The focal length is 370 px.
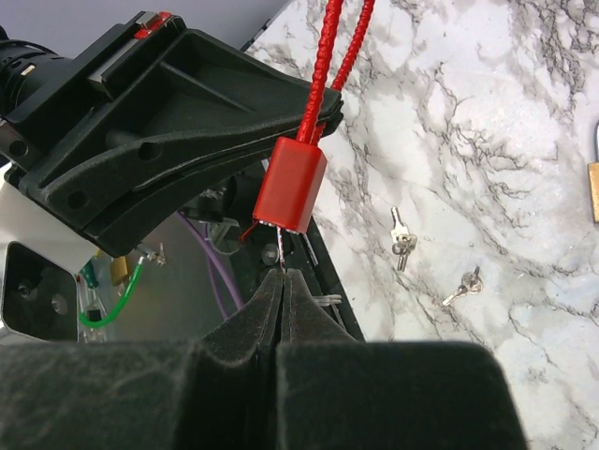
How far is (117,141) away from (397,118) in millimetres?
345

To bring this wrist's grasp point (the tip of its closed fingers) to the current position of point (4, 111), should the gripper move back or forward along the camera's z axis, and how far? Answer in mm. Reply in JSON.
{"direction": "forward", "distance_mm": 19}

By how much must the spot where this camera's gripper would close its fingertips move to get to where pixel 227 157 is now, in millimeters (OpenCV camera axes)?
(-26, -50, 11)

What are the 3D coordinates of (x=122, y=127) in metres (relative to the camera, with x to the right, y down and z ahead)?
(-0.076, -0.042, 0.154)

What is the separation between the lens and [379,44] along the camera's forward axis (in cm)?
45.0

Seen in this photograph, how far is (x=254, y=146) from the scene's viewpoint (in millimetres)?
158

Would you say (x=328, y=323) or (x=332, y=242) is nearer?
(x=328, y=323)

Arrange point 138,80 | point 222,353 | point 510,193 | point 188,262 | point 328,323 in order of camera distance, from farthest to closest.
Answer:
point 188,262 → point 510,193 → point 138,80 → point 328,323 → point 222,353

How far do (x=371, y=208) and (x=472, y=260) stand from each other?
0.12 meters

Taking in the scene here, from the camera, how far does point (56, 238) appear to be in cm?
16.4

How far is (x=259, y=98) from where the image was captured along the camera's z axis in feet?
0.52

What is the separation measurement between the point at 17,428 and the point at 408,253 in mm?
392

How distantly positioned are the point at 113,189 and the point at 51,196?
0.02m

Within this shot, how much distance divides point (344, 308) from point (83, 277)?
24.38 inches

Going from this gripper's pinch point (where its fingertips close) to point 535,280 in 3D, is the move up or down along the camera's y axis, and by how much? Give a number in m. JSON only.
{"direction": "down", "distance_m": 0.029}

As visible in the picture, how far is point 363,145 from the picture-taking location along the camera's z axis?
446 millimetres

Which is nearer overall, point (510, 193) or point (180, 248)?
point (510, 193)

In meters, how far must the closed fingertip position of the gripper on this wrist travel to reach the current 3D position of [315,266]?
0.33

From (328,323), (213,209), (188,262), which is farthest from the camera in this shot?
(188,262)

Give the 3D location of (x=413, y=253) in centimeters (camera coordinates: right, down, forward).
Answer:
(12.0, 2.9, 39.5)

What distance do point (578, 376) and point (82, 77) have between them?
400mm

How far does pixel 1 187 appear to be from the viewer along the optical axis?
0.14 metres

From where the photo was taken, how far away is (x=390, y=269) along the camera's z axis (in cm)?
40.7

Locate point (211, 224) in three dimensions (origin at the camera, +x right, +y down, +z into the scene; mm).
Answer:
(-142, -4, 581)

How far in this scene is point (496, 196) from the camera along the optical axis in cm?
35.4

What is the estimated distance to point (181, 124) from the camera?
0.16 metres

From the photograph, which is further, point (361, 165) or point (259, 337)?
point (361, 165)
